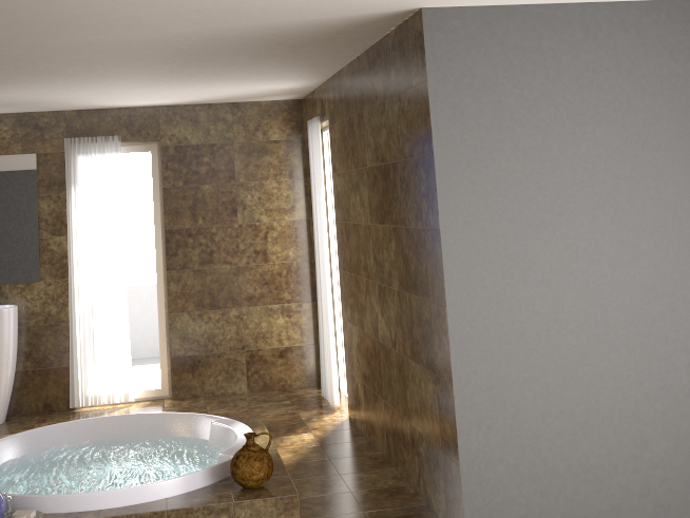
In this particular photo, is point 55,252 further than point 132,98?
Yes

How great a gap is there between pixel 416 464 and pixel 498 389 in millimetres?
961

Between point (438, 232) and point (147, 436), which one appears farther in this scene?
point (147, 436)

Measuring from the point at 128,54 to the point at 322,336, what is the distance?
10.7ft

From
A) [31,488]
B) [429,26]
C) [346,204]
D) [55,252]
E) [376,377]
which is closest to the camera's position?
[429,26]

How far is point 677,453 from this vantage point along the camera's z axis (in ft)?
15.3

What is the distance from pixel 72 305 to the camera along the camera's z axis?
304 inches

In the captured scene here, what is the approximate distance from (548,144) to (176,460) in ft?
9.96

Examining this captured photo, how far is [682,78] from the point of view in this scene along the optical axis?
460 cm

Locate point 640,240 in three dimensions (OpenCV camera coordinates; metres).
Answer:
(1.44, -0.10, 4.59)

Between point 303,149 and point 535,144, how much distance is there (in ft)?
12.7

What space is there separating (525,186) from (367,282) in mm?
1802

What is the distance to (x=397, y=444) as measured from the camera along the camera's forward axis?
5.63 meters

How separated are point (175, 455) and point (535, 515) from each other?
2.41m

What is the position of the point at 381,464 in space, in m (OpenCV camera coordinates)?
(0.21, 1.20, 5.83)

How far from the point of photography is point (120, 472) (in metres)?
5.69

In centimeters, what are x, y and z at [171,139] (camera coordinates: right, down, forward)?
(-151, -103, 785)

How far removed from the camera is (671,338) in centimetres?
465

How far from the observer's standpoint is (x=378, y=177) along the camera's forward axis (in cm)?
550

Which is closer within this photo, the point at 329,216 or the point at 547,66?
the point at 547,66

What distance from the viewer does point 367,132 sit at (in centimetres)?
566

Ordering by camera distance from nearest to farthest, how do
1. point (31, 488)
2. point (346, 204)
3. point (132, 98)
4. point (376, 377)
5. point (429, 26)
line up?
point (429, 26), point (31, 488), point (376, 377), point (346, 204), point (132, 98)

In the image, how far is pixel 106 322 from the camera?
25.5 ft
